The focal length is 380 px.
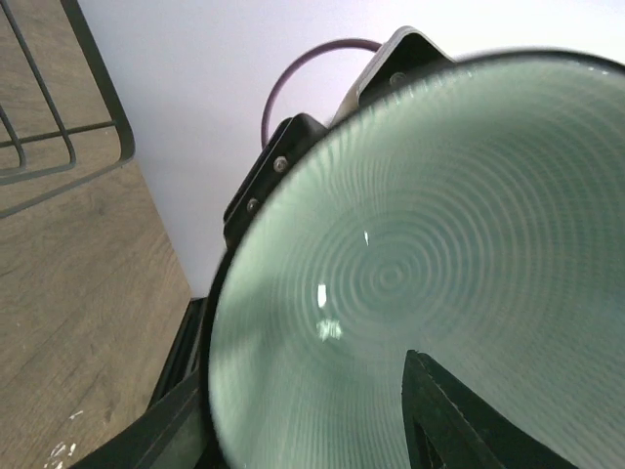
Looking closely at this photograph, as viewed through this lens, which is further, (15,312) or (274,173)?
(15,312)

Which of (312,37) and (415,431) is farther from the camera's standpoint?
(312,37)

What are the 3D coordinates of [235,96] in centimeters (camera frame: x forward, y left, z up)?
(59.7, 12.7, 22.2)

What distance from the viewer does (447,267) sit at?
0.112 metres

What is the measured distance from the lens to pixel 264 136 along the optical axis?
62.3cm

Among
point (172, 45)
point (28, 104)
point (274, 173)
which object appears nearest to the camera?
point (274, 173)

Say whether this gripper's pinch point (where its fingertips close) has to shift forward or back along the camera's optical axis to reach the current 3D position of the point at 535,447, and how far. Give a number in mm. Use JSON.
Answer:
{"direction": "back", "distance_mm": 42}

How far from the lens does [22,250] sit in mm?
288

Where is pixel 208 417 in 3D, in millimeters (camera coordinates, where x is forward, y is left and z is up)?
(73, 21, -35)

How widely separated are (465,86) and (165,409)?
76mm

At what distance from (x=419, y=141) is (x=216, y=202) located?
599 millimetres

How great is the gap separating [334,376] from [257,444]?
0.033 m

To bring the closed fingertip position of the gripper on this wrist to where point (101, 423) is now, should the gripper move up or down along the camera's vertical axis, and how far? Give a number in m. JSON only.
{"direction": "down", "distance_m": 0.123}

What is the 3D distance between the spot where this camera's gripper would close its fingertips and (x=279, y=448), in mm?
19

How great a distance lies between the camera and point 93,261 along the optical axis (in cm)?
37.7

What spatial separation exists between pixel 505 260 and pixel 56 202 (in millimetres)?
378

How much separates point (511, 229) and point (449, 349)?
0.041 m

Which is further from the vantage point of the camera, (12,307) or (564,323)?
(12,307)

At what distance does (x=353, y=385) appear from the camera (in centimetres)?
11.2

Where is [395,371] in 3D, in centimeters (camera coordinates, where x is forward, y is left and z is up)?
(11.6, -2.4, -4.1)

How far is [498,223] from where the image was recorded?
4.09 inches

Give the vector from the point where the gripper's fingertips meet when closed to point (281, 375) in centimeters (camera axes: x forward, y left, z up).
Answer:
(0.5, 1.0, -0.2)

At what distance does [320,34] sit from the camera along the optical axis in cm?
58.4

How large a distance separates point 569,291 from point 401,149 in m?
0.069

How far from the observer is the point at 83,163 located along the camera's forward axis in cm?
41.0

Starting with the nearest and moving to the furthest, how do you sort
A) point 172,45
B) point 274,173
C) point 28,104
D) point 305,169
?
point 305,169
point 274,173
point 28,104
point 172,45

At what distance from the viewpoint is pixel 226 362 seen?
0.251 feet
